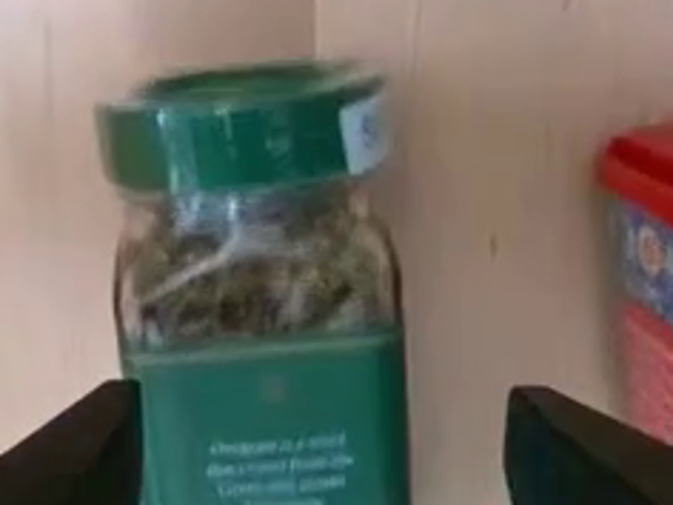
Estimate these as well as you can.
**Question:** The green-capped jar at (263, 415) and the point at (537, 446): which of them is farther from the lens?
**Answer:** The green-capped jar at (263, 415).

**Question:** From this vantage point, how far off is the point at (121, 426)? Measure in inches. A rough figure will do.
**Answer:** Roughly 4 inches.

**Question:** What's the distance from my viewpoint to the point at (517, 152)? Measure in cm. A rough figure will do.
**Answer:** Roughly 18 centimeters.

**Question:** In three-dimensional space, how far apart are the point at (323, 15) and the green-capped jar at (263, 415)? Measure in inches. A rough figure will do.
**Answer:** Roughly 3 inches.

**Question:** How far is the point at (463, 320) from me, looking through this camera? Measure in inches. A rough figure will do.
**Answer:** Roughly 7 inches.

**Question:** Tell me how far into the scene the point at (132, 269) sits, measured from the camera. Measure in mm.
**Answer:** Roughly 130 millimeters.

